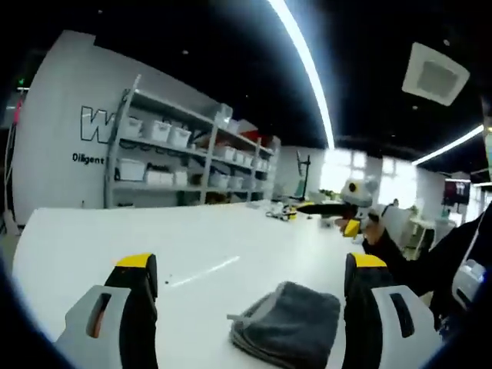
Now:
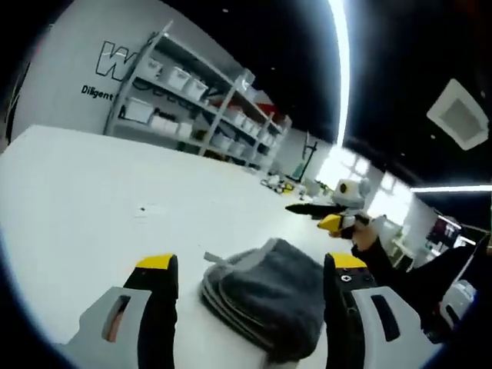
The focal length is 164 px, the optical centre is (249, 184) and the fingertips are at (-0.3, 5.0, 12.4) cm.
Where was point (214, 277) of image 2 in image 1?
[239, 328]
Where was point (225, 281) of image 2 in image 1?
[247, 331]
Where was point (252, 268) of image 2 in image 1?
[267, 315]
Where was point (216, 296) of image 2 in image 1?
[243, 341]
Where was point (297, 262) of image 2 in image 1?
[305, 299]
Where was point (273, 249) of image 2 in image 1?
[282, 293]
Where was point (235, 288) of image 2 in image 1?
[256, 334]
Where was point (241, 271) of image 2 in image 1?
[257, 321]
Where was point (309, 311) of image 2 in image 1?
[319, 338]
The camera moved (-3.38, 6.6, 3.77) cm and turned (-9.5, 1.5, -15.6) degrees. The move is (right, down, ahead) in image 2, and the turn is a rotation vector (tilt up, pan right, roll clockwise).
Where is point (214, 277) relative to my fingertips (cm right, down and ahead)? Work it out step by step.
Match in image 1: (239, 328)
Lens distortion: too large to triangulate
Depth ≈ 19.0 cm
Right of the camera ≈ -4.7 cm
Down from the camera ≈ 12.5 cm
Offset = (right, down, depth) − fingertips = (-4.7, 12.5, 19.0) − (-0.3, 5.0, 12.4) = (-4.4, 7.5, 6.6) cm
Would closing now pinch that exact spot? no
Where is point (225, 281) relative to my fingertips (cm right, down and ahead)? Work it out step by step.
Match in image 1: (247, 331)
Lens distortion: too large to triangulate
Depth ≈ 16.0 cm
Right of the camera ≈ -2.7 cm
Down from the camera ≈ 11.0 cm
Offset = (right, down, depth) − fingertips = (-2.7, 11.0, 16.0) − (-0.3, 5.0, 12.4) = (-2.4, 6.0, 3.6) cm
Would closing now pinch that exact spot? no
